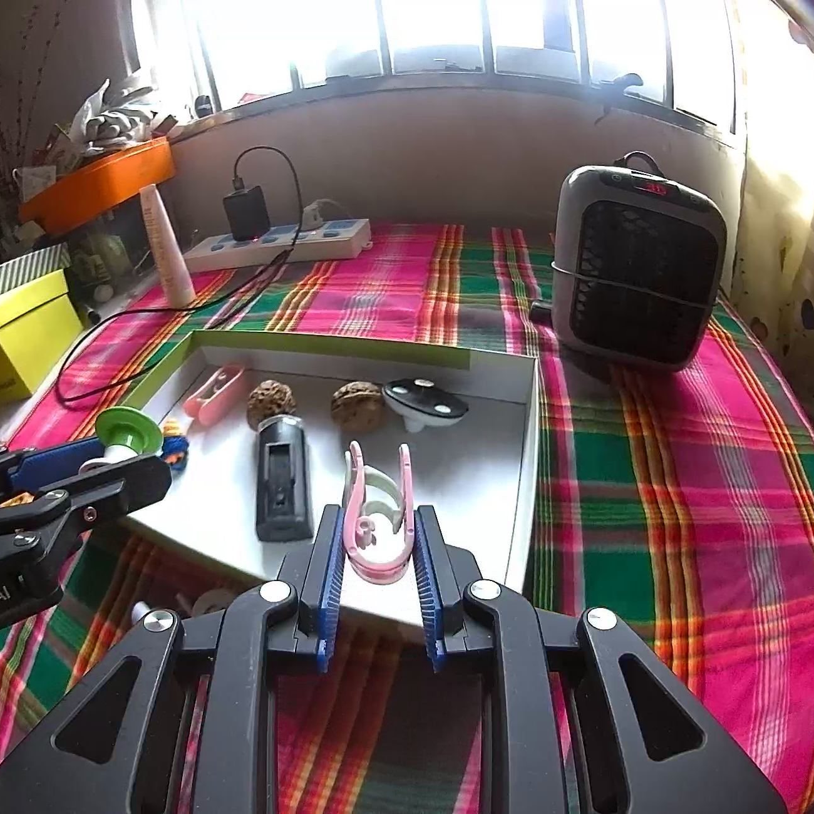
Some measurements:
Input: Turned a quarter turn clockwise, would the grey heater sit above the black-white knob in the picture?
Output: no
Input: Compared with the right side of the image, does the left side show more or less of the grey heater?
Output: less
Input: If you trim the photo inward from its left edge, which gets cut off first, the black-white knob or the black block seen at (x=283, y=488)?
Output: the black block
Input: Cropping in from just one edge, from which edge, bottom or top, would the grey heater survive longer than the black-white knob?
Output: bottom
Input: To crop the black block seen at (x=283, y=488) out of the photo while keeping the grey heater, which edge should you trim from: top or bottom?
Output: bottom
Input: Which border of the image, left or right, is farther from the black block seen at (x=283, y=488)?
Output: right
